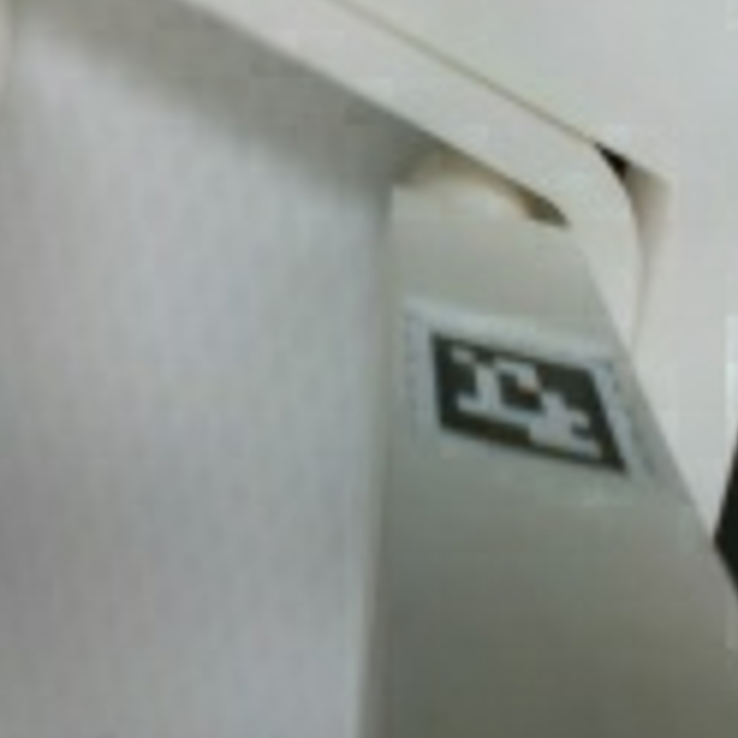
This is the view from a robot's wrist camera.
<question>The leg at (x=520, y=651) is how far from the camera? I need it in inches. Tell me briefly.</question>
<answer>The leg at (x=520, y=651) sits about 2.8 inches away.</answer>
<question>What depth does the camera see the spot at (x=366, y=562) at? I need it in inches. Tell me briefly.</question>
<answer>It's about 7.7 inches away.</answer>
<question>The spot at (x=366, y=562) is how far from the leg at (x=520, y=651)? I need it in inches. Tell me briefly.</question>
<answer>About 5.0 inches.</answer>
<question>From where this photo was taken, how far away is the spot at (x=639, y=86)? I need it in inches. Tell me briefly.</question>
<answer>Looks like 6.0 inches.</answer>
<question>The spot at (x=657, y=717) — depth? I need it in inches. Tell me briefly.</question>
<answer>It's roughly 2.6 inches from the lens.</answer>
